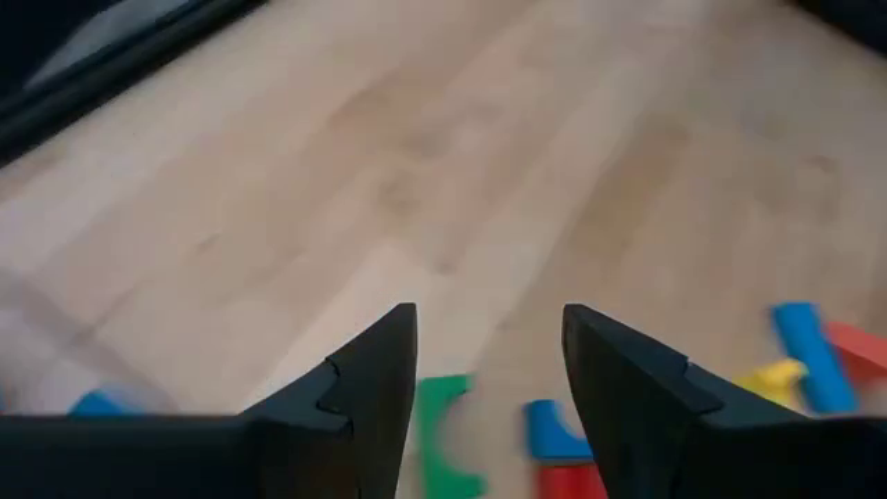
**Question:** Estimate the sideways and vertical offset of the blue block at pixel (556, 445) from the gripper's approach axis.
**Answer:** Right 4.7 centimetres, then down 12.0 centimetres

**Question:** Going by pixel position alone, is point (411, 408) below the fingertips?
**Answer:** Yes

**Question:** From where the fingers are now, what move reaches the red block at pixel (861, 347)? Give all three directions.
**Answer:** Right 27.9 centimetres, then down 11.1 centimetres, then forward 17.4 centimetres

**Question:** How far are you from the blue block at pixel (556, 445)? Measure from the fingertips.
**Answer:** About 15.8 centimetres

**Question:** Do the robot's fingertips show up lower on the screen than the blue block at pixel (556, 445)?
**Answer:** No

